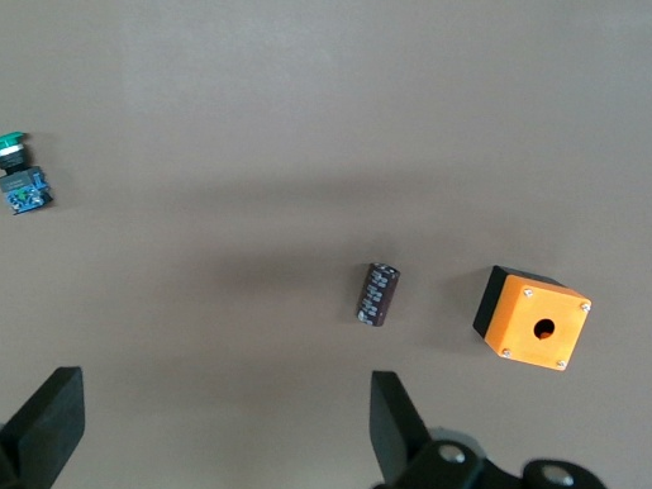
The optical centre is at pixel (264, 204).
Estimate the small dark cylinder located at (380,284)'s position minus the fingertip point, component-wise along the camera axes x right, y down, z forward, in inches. (5.2, 0.9, 13.6)
